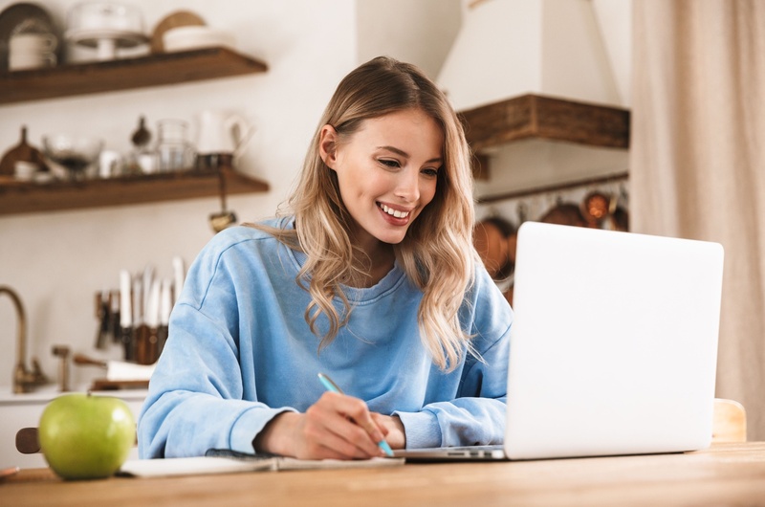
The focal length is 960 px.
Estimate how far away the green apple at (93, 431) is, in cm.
102.1
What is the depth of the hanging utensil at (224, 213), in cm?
337.7
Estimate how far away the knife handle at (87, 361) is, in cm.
348.8
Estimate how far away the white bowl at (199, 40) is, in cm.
342.4
